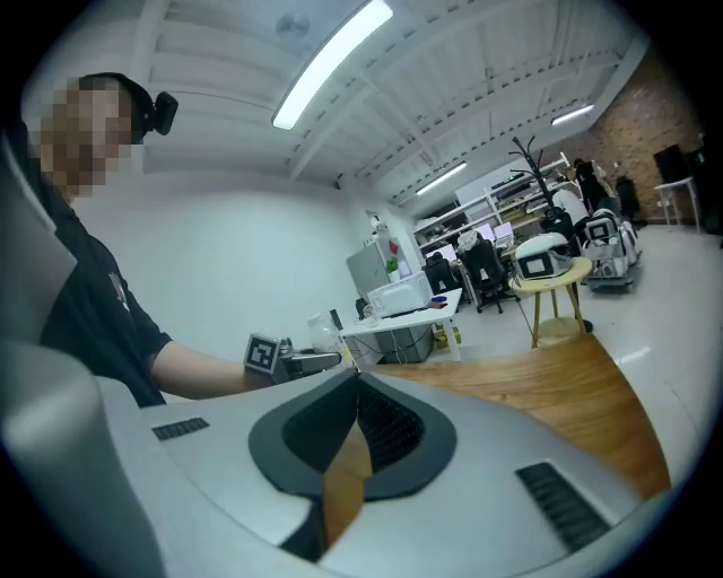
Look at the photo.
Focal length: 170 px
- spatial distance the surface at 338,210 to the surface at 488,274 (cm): 232
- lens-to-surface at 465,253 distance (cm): 208
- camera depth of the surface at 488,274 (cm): 202
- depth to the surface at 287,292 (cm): 152
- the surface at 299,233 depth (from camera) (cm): 180
